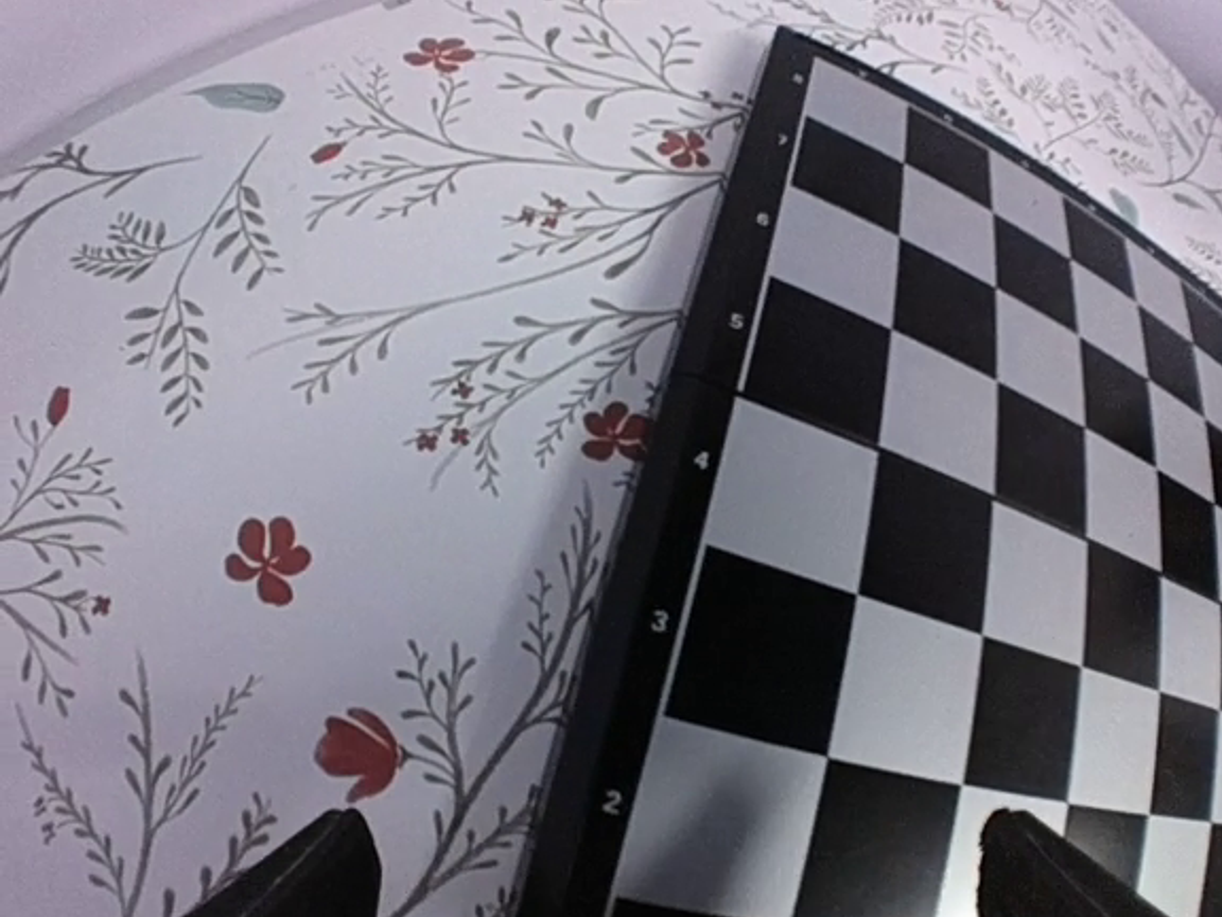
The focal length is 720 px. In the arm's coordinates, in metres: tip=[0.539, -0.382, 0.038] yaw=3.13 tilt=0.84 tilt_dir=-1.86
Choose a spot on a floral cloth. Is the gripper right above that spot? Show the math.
Floral cloth: at (342, 302)
Where the gripper would land: (646, 846)
Offset right in the image ≈ -0.065 m
Offset up in the image ≈ 0.103 m
Image right, in the arm's axes = (cos(yaw), sin(yaw)) = (cos(3.13), sin(3.13)) = (-1.000, 0.012)
Image up, in the arm's axes = (-sin(yaw), cos(yaw)) = (-0.012, -1.000)
Move = offset right × image right + offset up × image up = -0.065 × (-1.000, 0.012) + 0.103 × (-0.012, -1.000) = (0.064, -0.104) m
Goal = tip + move = (0.539, -0.382) + (0.064, -0.104) = (0.603, -0.486) m
Length of the move = √(0.064² + (-0.104)²) = 0.122 m
Lined up (within 0.02 m)? 0.122 ≥ 0.02, so no
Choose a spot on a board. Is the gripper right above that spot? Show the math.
Board: at (979, 546)
Where the gripper would land: (646, 846)
Offset right in the image ≈ 0.073 m
Offset up in the image ≈ 0.056 m
Image right, in the arm's axes = (cos(yaw), sin(yaw)) = (cos(3.13), sin(3.13)) = (-1.000, 0.012)
Image up, in the arm's axes = (-sin(yaw), cos(yaw)) = (-0.012, -1.000)
Move = offset right × image right + offset up × image up = 0.073 × (-1.000, 0.012) + 0.056 × (-0.012, -1.000) = (-0.074, -0.055) m
Goal = tip + move = (0.539, -0.382) + (-0.074, -0.055) = (0.465, -0.437) m
Length of the move = √((-0.074)² + (-0.055)²) = 0.092 m
Lined up (within 0.02 m)? 0.092 ≥ 0.02, so no
